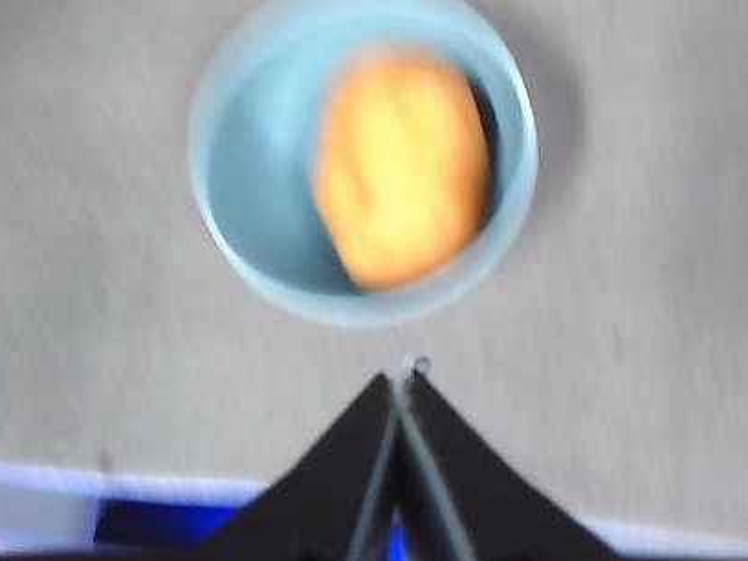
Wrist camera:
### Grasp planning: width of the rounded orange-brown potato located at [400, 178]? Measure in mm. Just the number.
63

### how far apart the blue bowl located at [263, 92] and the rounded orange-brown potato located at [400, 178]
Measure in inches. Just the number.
2.9

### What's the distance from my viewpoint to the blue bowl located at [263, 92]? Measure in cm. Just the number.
31.8

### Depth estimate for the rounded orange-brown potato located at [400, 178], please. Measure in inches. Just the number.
11.0

